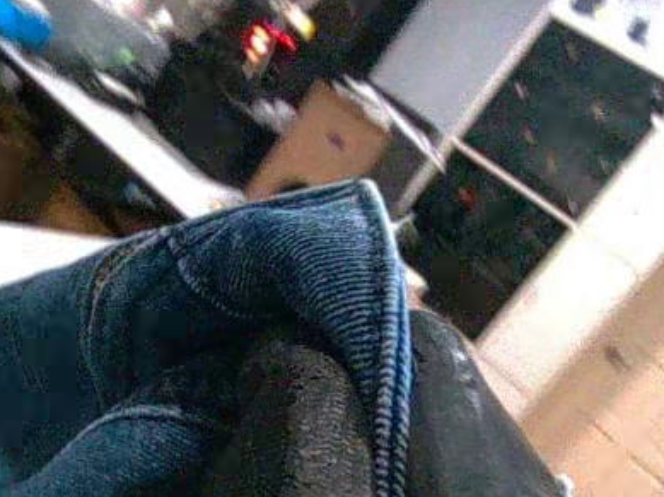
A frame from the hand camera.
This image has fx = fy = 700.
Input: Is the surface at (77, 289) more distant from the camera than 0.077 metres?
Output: Yes.
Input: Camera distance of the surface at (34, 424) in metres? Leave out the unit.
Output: 0.124
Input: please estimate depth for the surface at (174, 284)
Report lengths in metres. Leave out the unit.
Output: 0.102
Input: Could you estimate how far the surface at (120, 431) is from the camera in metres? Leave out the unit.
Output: 0.090
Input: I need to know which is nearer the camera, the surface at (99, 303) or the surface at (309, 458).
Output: surface at (309, 458)
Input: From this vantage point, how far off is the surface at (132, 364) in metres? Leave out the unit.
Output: 0.107
